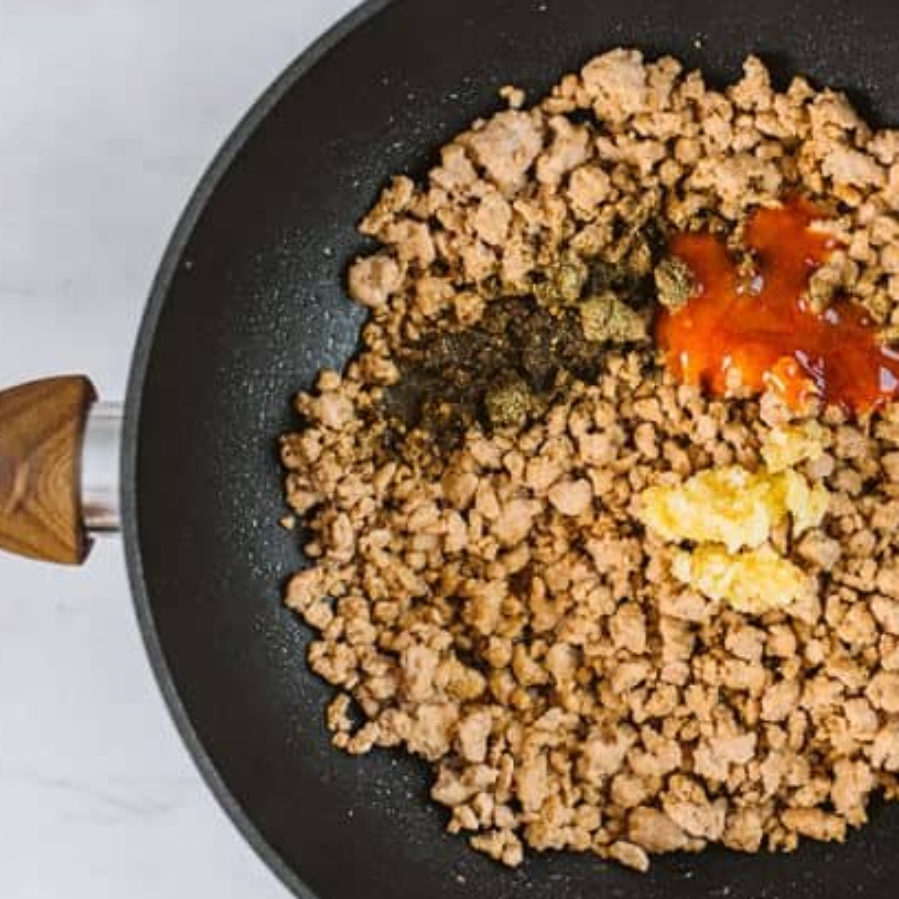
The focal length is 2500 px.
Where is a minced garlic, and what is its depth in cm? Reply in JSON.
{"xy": [741, 523], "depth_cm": 61.9}
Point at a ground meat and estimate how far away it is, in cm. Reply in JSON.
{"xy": [554, 483], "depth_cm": 62.4}
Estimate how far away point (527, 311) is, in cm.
62.6
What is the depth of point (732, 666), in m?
0.627
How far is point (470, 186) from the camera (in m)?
0.629
